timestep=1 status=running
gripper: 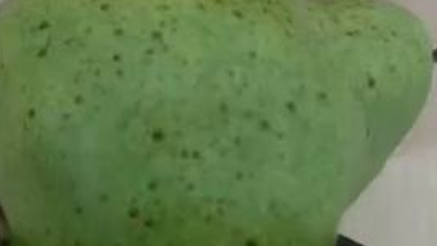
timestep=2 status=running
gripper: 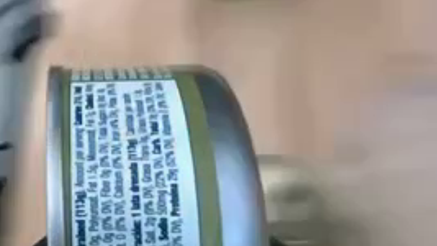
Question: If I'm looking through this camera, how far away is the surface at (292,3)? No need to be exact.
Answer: 0.32 meters

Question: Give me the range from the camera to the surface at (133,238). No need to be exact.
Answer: 0.08 meters

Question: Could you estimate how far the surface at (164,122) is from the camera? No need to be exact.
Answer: 0.09 meters

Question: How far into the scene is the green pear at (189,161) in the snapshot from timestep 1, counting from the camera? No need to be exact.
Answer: 0.07 meters

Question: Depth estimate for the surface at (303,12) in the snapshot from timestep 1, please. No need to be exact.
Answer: 0.09 meters

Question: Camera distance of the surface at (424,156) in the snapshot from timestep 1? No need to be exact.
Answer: 0.17 meters

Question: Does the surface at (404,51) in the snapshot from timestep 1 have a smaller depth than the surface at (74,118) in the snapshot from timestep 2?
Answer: No

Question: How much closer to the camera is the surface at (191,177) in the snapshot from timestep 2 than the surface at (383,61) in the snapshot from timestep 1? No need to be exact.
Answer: 0.02 meters

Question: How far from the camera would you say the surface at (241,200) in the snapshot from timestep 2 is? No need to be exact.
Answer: 0.09 meters

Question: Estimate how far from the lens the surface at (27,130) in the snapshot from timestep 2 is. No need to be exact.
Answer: 0.41 meters

